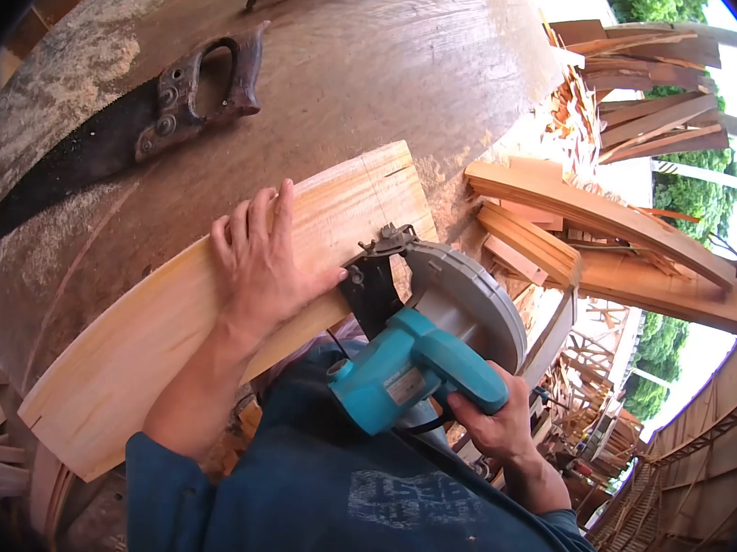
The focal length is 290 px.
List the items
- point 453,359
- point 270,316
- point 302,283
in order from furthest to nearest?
point 302,283, point 270,316, point 453,359

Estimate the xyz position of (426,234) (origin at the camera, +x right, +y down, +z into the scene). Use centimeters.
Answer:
(8.4, -6.1, 41.2)

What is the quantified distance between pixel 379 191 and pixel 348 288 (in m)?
0.13

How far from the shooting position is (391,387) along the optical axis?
0.27 m

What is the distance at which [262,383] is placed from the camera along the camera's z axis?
20.39 inches

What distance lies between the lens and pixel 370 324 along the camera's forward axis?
40.1 centimetres

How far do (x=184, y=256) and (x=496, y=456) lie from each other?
15.31 inches

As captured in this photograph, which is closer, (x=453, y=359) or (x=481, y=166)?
(x=453, y=359)

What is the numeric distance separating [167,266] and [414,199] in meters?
0.33

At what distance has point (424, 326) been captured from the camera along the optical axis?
29.3 cm

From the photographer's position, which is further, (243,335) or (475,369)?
(243,335)

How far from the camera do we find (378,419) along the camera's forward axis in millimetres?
269

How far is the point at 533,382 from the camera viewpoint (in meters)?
1.11

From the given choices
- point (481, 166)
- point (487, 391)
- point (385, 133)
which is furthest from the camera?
point (481, 166)

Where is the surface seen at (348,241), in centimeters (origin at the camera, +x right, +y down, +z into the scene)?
(-2.4, -4.3, 35.7)

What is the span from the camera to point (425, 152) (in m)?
0.43

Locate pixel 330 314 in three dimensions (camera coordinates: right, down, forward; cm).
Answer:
(-4.9, 4.9, 37.0)

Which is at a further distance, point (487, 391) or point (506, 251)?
point (506, 251)

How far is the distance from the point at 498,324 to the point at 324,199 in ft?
0.78

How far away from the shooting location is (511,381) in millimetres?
236

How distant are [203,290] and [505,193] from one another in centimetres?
159.5

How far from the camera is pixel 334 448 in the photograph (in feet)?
0.93

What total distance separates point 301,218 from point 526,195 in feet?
4.58
